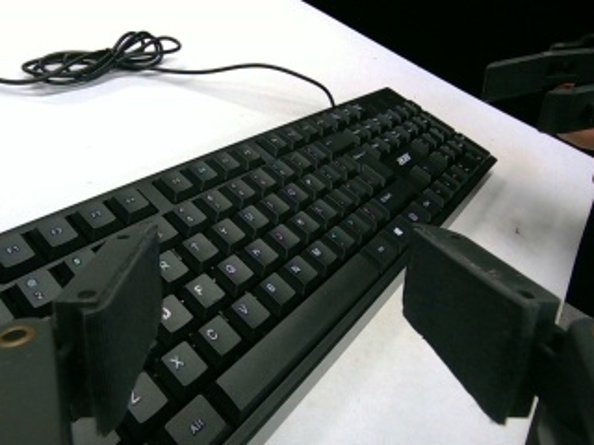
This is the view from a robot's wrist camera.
**What's the grasp width for the space bar in millimeters? Digits only.**
16

